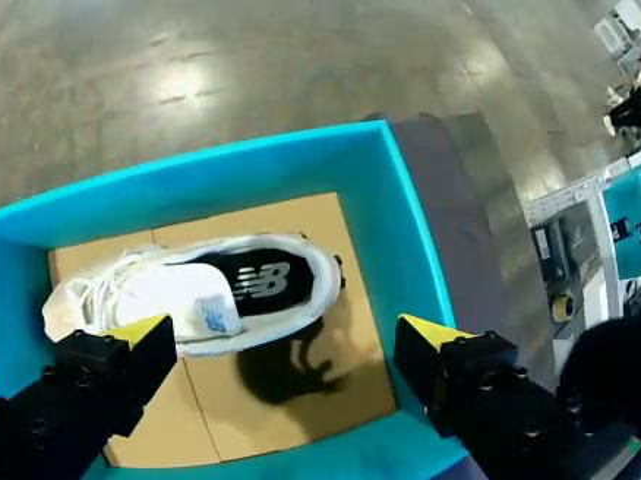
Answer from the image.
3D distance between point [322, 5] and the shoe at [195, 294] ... 184.6cm.
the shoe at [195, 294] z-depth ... 20.4cm.
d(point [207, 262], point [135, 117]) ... 118.3cm.
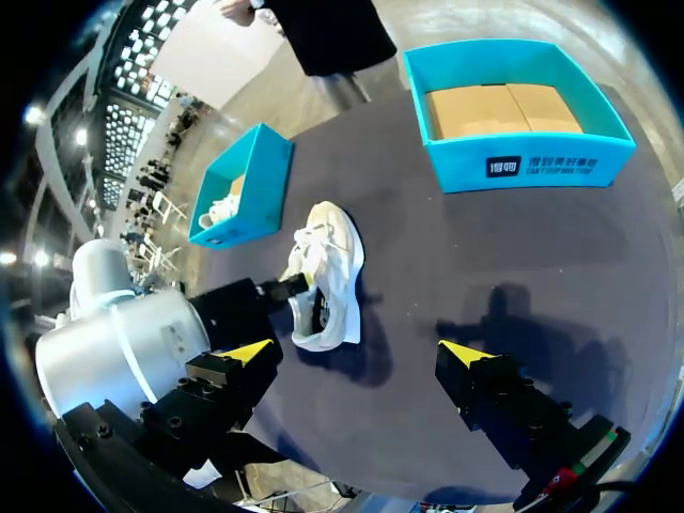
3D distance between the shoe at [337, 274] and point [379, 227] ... 12.6cm.
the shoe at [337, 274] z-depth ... 37.3cm.
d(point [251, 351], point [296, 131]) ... 245.7cm.
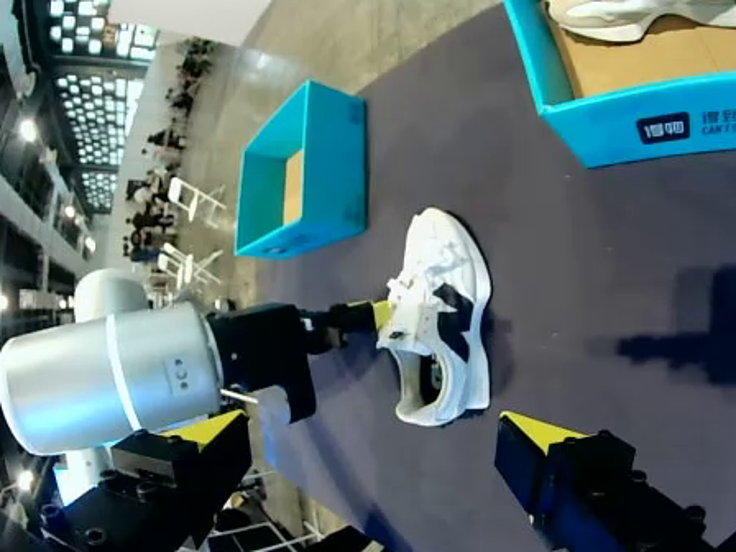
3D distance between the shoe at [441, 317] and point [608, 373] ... 21.2cm.
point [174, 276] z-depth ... 481.4cm.
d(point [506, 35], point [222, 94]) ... 619.4cm.
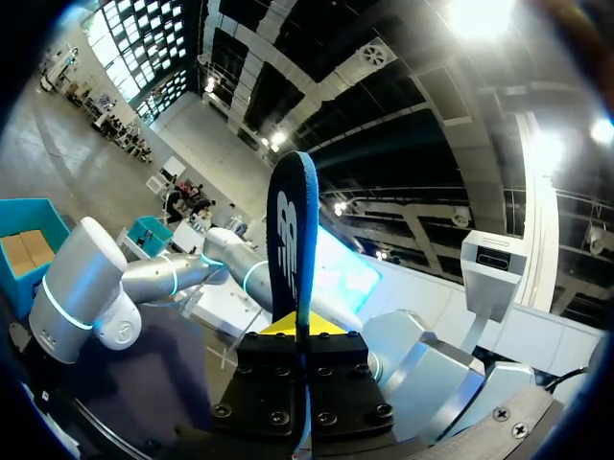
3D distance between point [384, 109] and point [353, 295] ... 426.2cm.
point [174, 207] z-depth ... 376.5cm.
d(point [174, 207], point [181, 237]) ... 92.1cm.
